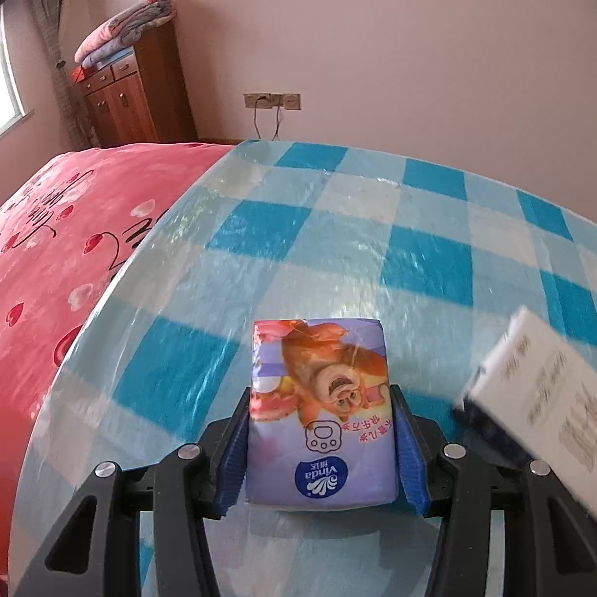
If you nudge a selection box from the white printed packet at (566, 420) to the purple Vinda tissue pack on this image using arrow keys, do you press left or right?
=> left
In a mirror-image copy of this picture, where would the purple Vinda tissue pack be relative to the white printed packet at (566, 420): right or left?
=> right
